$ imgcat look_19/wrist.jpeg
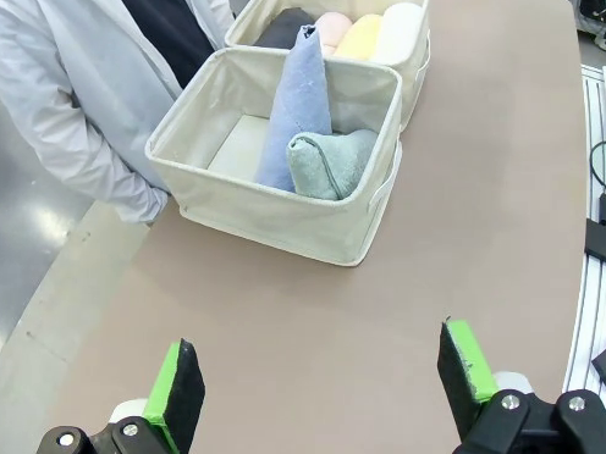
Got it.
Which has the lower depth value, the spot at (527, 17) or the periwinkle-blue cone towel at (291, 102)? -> periwinkle-blue cone towel at (291, 102)
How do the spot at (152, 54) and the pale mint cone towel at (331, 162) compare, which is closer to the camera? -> pale mint cone towel at (331, 162)
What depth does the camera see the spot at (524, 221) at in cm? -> 55.0
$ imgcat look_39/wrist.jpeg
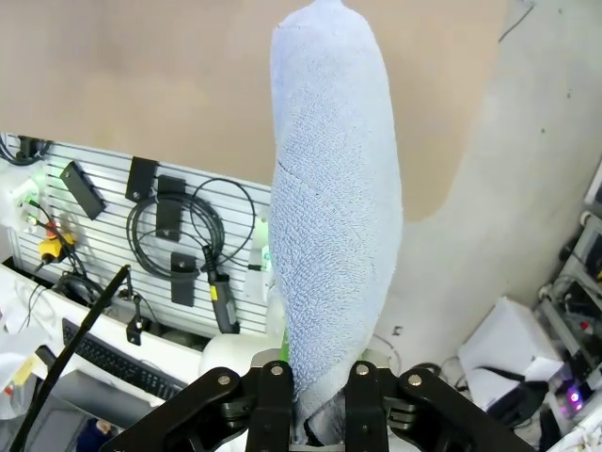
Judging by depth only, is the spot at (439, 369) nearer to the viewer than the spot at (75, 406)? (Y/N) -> N
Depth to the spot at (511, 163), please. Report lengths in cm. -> 135.8
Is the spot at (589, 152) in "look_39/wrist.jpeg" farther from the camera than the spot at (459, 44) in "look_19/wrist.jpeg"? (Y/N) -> Y
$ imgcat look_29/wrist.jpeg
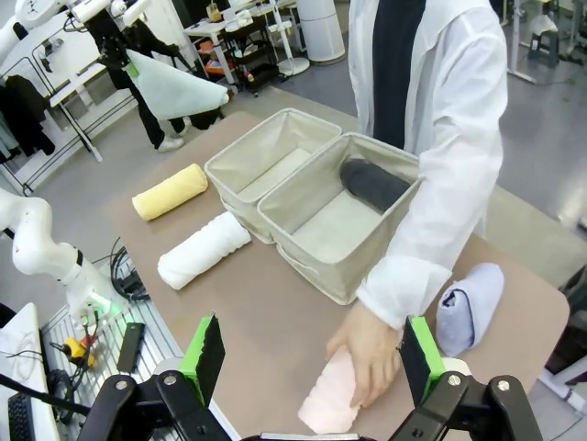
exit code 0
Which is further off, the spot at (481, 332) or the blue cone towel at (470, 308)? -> spot at (481, 332)
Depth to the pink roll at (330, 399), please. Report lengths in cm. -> 44.7
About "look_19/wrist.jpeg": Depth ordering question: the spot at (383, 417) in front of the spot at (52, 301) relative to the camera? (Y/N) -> Y
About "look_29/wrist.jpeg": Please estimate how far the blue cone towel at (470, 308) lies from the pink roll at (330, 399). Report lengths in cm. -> 23.8
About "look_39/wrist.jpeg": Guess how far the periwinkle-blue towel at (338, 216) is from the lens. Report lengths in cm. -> 12.4
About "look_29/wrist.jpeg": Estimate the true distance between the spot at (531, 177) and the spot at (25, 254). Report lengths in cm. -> 245.7
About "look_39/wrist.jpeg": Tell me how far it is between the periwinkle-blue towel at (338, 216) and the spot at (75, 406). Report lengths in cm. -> 107.6
